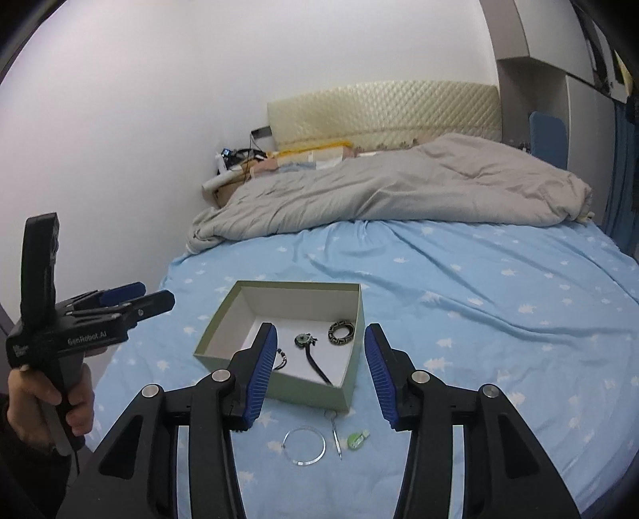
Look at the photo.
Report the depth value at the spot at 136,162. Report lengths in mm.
971 mm
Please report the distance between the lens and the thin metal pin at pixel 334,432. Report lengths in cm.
30.2 cm
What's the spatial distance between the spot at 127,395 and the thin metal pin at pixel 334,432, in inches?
18.9 in
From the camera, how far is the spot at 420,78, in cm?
125.3 cm
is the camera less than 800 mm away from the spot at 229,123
no
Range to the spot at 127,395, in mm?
384 mm
